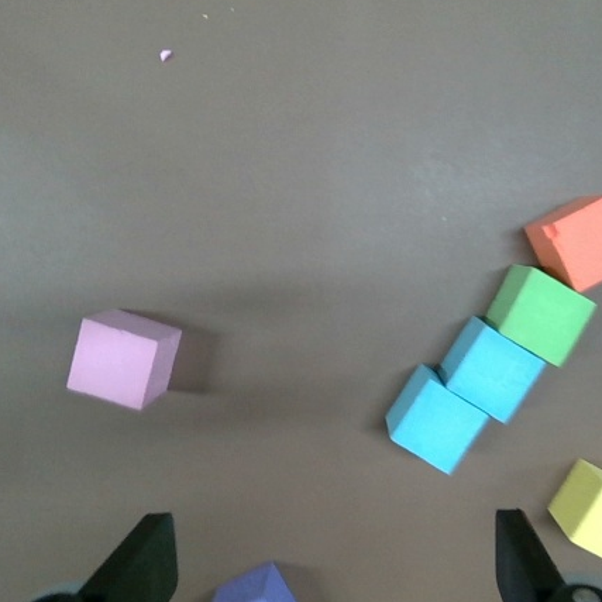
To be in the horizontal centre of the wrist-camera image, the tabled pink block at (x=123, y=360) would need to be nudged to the right.
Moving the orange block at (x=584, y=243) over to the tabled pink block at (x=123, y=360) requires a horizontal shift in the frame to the left.
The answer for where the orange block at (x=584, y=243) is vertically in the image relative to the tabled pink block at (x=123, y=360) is up.
